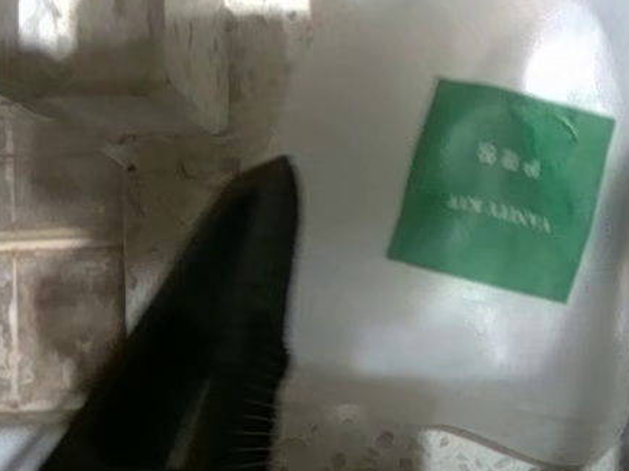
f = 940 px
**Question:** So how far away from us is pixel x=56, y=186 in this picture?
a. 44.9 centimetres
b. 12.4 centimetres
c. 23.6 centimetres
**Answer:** a. 44.9 centimetres

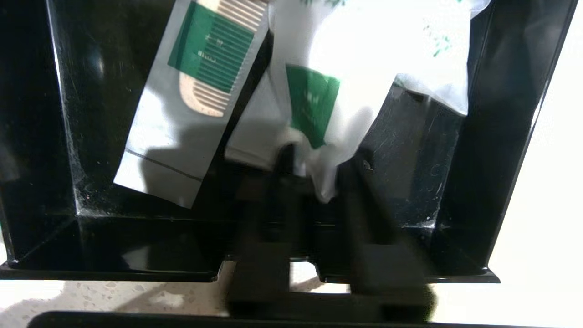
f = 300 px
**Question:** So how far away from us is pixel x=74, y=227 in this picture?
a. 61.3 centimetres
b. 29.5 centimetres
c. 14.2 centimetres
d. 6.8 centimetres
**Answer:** c. 14.2 centimetres

